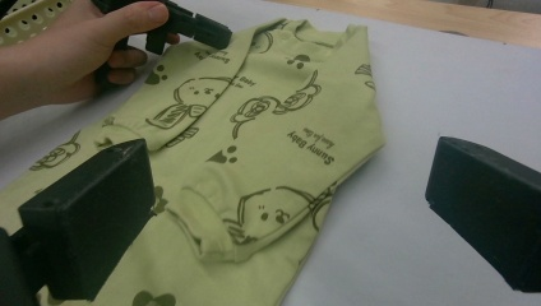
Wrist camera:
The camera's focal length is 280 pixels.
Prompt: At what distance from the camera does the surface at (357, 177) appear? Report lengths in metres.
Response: 0.195 m.

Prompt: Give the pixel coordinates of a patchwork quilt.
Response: Can't see any patchwork quilt.

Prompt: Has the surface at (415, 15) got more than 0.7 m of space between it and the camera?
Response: No.

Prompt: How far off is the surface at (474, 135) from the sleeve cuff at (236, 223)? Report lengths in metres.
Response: 0.179 m.

